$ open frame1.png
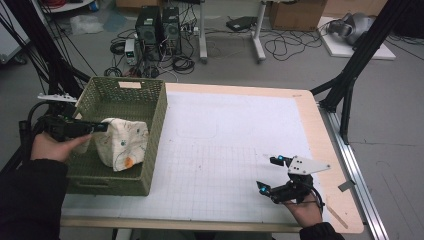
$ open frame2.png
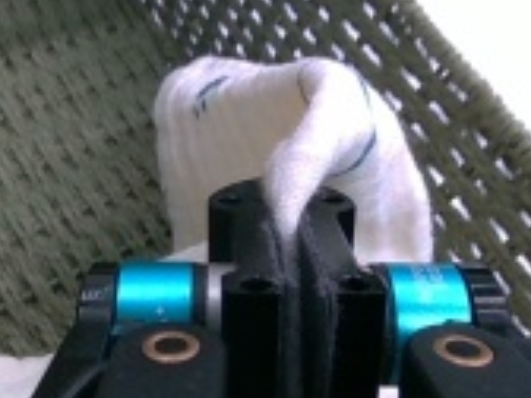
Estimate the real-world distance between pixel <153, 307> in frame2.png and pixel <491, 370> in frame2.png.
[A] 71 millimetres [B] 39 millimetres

B

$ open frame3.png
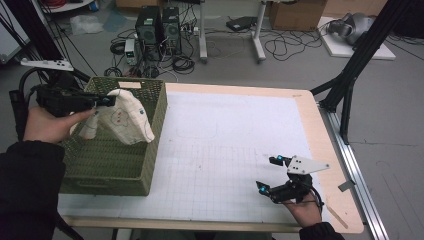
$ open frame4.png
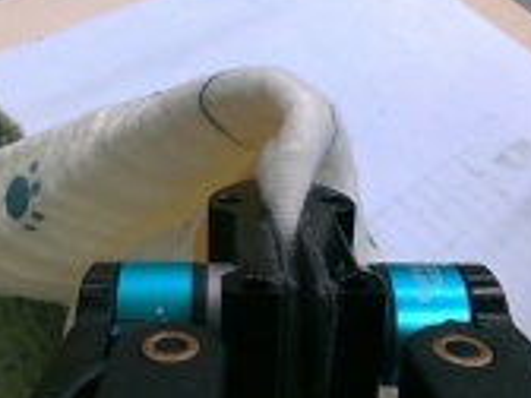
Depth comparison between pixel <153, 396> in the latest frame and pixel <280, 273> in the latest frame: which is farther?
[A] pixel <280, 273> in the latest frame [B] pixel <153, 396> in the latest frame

A

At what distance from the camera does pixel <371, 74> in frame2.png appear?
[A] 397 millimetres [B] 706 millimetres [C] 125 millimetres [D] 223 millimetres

D

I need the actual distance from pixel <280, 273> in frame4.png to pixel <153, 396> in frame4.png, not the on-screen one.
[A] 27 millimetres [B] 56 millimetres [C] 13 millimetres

A

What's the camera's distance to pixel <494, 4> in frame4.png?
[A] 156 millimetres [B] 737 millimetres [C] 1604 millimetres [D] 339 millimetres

B

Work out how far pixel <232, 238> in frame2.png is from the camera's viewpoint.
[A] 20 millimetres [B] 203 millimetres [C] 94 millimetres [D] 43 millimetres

C

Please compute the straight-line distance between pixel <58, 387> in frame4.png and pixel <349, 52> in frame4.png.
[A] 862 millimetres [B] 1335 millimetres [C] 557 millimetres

C

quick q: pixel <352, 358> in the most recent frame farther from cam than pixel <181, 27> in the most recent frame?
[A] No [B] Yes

A

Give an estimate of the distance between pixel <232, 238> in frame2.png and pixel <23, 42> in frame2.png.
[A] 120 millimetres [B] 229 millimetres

B

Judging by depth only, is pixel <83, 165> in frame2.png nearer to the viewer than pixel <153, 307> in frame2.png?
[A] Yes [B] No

B

